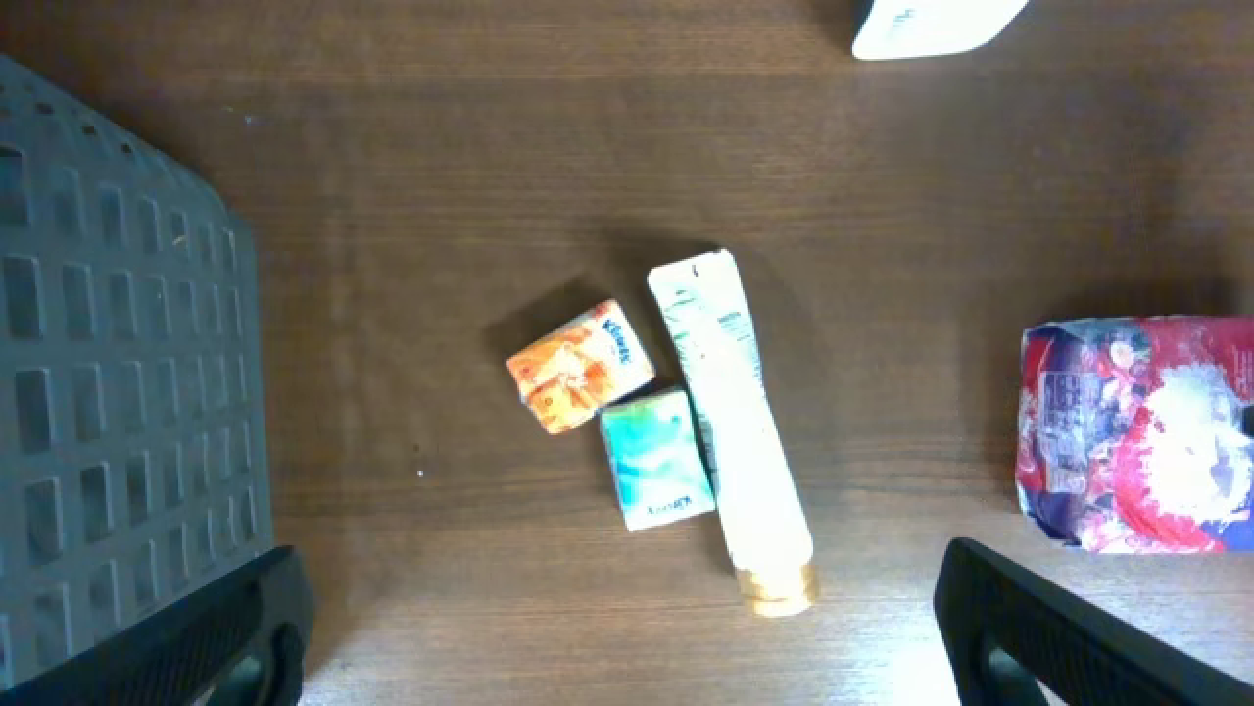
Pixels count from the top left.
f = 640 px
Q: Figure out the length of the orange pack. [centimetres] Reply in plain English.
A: close to 7.6 cm
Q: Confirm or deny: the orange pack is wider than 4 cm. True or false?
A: True
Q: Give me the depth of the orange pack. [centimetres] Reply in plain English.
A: 37.2 cm or so.
